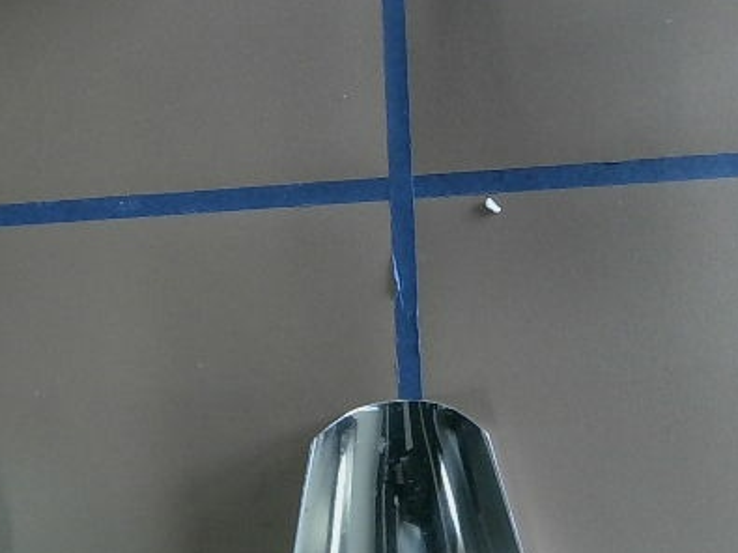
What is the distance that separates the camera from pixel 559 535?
0.348m

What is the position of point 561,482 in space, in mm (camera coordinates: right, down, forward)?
(78, 84, 348)

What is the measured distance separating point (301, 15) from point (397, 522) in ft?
0.715

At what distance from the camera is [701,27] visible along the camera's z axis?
355 mm

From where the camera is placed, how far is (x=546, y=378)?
1.156 ft

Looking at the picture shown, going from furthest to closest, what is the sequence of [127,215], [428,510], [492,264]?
[127,215] > [492,264] > [428,510]

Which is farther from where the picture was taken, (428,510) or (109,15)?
(109,15)

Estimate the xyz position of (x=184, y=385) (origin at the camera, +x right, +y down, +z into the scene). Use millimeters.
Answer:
(-79, 47, 373)

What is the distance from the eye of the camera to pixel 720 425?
34.2 centimetres

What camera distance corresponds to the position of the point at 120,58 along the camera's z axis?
38.9 cm

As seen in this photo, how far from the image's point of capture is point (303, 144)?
37.4cm

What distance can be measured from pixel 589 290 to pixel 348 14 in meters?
0.158

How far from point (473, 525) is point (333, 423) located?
0.237 feet

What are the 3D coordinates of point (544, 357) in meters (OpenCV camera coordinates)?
(0.072, 0.033, 0.353)

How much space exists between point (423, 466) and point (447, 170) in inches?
4.83

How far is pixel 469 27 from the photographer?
369mm

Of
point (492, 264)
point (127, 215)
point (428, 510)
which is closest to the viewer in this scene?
point (428, 510)

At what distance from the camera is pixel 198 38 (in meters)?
0.385

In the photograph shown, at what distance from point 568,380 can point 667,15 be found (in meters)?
0.158

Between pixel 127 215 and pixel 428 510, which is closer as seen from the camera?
pixel 428 510

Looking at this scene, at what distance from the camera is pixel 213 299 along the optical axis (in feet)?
1.228

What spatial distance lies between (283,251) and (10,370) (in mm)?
132

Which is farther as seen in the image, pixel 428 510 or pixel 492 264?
pixel 492 264
